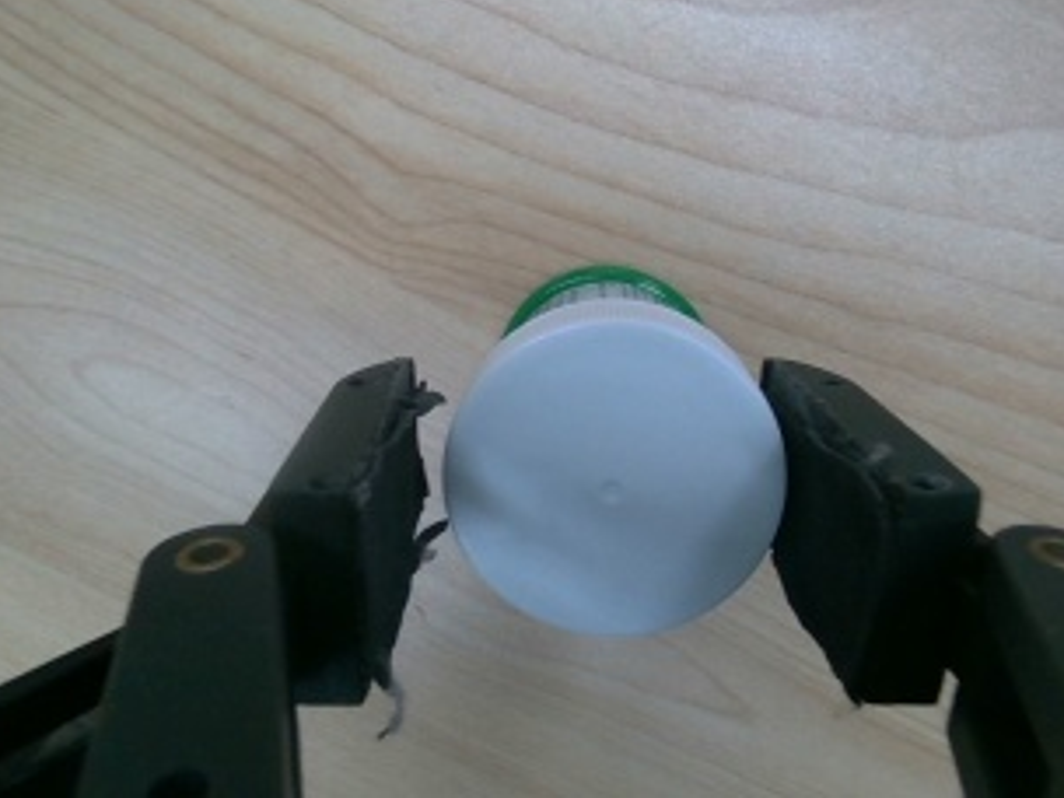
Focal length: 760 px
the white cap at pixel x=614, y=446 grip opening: 38 mm
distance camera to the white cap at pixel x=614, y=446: 84 mm
